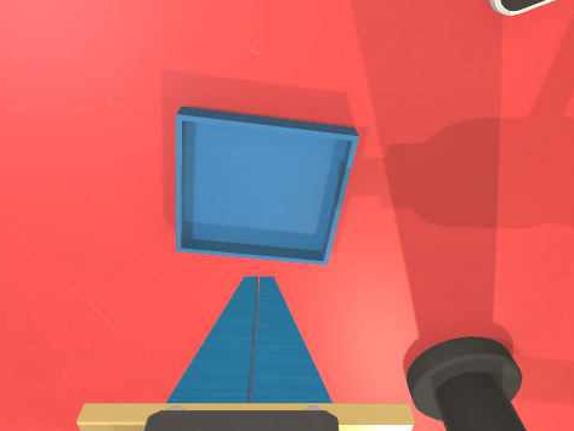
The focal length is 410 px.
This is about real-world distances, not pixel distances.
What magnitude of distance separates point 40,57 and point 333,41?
15.2 cm

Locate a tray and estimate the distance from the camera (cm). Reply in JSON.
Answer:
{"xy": [260, 185], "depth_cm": 24.8}

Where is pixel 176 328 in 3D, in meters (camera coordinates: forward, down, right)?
(0.316, 0.088, -0.086)

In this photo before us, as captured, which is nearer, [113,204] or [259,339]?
[259,339]

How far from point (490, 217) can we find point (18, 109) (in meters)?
0.294

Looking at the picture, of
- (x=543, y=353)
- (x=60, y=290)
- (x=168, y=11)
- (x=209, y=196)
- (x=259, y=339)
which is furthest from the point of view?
(x=543, y=353)

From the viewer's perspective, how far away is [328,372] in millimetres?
350

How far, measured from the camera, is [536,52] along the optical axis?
0.711 feet

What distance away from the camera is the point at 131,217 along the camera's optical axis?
0.855 feet

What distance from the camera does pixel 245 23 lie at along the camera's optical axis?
203 millimetres

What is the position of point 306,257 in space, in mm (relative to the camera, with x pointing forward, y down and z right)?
(268, 28, 13)

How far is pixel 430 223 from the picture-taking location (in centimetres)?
27.2

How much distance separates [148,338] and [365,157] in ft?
0.719

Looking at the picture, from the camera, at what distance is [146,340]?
322 millimetres

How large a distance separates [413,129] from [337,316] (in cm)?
15.4

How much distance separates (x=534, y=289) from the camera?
0.308 metres

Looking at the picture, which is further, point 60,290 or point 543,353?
point 543,353

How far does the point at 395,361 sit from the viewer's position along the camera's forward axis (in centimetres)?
34.6
